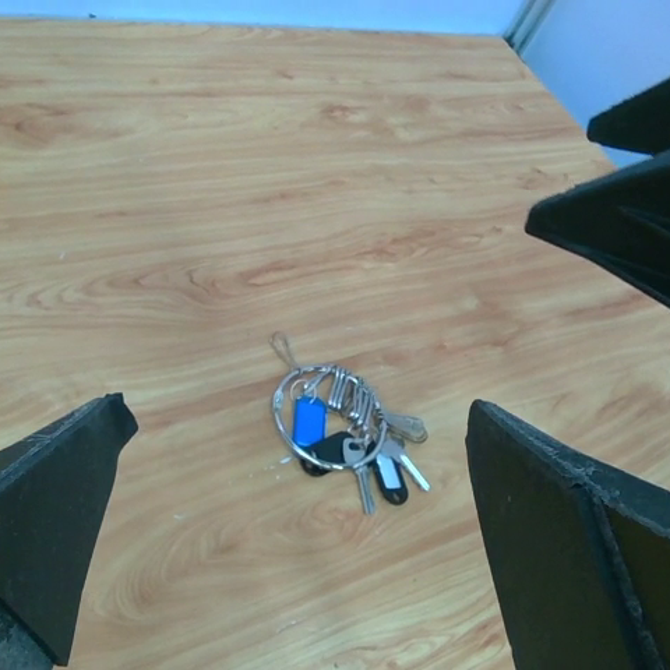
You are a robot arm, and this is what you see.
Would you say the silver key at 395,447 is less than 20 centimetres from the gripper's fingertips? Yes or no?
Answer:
No.
